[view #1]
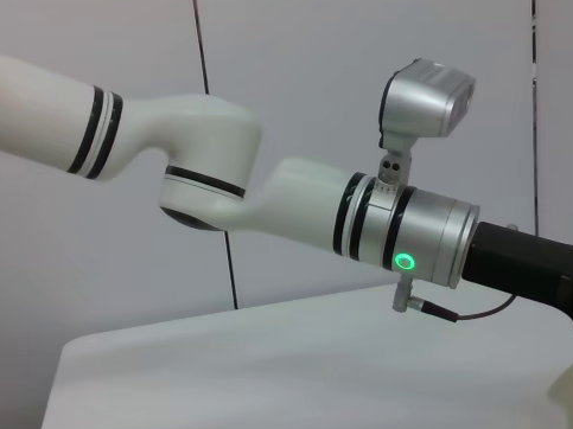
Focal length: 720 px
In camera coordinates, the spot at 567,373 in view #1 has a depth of 498mm.
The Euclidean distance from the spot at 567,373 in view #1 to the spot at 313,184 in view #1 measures 228mm.
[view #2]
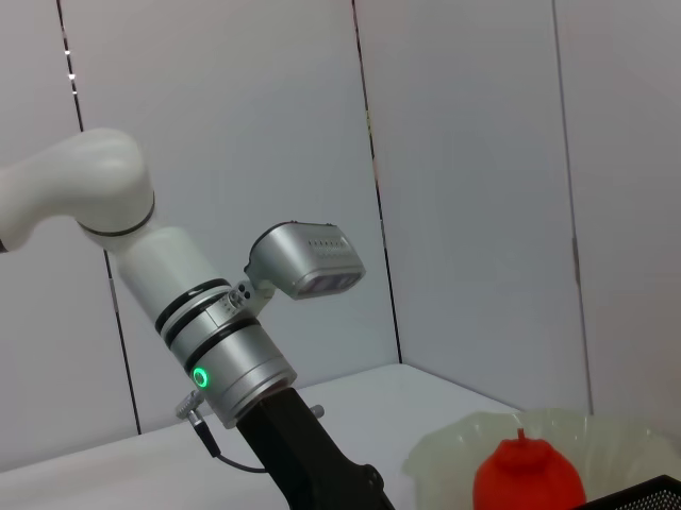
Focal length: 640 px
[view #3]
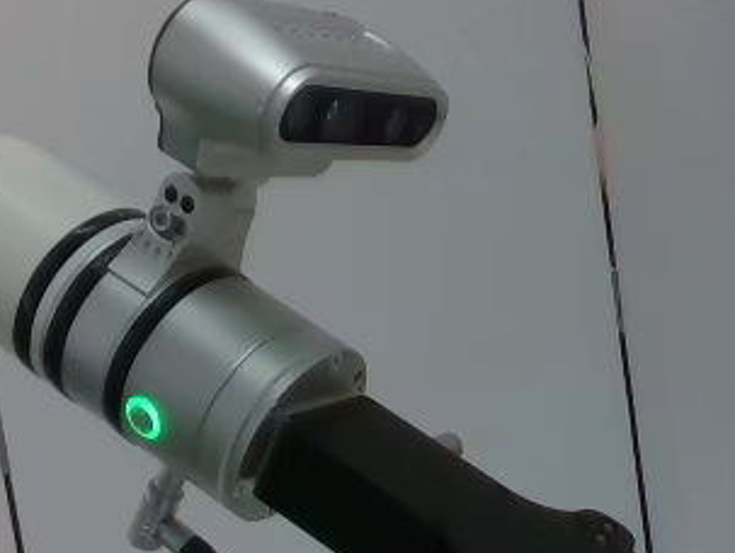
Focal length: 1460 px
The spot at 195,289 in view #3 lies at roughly 458mm from the camera.
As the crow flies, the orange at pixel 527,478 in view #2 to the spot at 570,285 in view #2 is 231mm.
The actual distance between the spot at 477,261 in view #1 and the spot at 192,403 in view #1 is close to 323mm.
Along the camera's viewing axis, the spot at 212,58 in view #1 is 815mm out.
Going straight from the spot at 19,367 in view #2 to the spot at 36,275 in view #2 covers 116mm.
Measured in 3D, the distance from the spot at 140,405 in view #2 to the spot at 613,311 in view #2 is 612mm.
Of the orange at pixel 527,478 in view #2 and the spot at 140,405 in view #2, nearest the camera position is the orange at pixel 527,478 in view #2.
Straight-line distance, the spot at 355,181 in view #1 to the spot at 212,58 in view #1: 408mm.
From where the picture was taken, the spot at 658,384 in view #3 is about 955mm away.
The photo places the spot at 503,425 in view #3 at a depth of 966mm.
